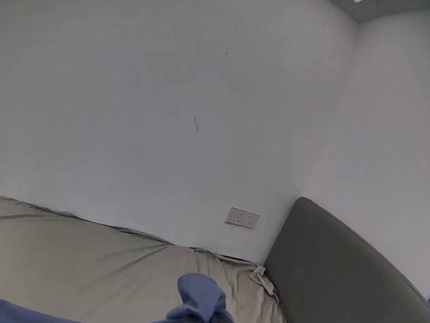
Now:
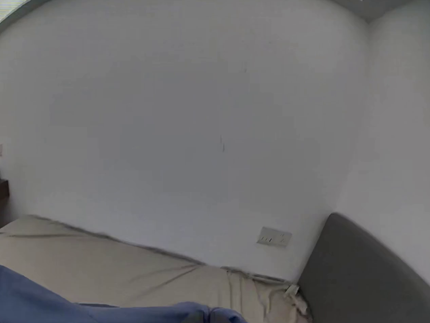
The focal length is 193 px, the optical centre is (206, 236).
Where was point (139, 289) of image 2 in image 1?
[107, 270]
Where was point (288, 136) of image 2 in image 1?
[263, 121]
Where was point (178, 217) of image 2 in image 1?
[146, 196]
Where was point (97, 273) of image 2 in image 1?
[63, 254]
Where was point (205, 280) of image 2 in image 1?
[173, 260]
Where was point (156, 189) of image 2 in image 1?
[125, 166]
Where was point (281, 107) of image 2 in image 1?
[259, 92]
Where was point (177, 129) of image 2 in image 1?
[151, 105]
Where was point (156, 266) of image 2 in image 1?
[124, 246]
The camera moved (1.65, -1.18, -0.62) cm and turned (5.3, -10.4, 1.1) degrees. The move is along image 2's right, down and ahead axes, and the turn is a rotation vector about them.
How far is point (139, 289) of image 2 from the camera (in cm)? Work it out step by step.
Match in image 1: (107, 270)
Lens distortion: too large to triangulate
Estimated depth ≈ 78.6 cm
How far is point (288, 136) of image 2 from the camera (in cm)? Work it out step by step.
Match in image 1: (263, 121)
Lens distortion: too large to triangulate
Estimated depth ≈ 77.4 cm
